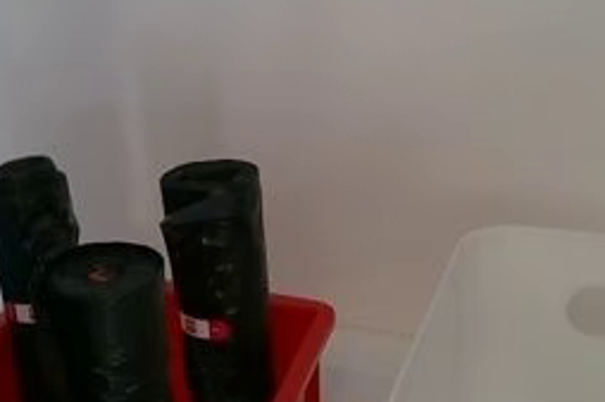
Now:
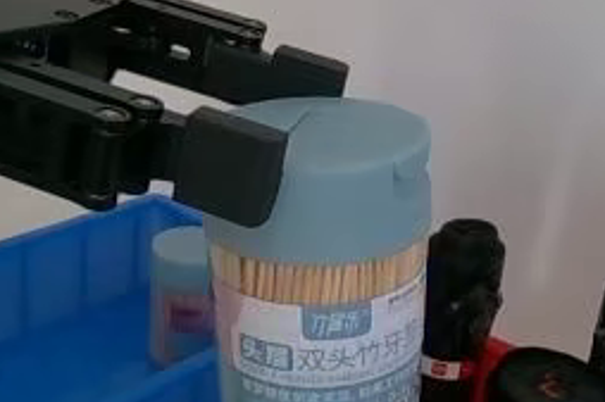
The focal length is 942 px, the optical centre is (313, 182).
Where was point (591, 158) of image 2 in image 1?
[152, 81]
